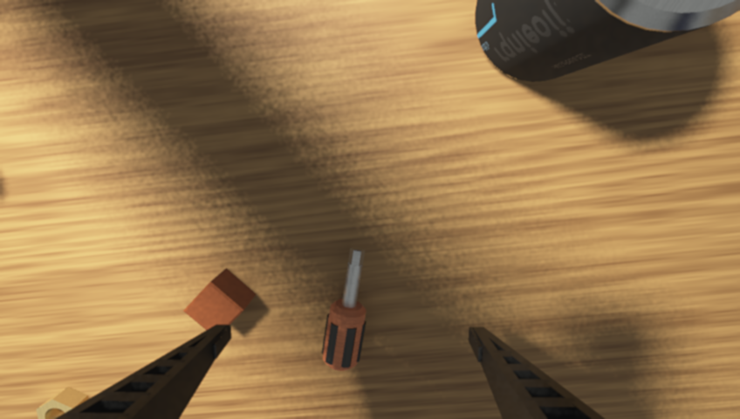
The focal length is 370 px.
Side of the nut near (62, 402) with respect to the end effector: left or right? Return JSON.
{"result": "left"}
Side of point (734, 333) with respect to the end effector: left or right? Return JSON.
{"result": "right"}
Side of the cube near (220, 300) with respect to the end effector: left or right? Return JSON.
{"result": "left"}
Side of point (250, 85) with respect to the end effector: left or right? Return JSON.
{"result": "left"}
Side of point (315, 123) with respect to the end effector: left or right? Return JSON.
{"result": "left"}
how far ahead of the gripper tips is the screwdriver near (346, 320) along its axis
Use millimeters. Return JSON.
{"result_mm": 71}
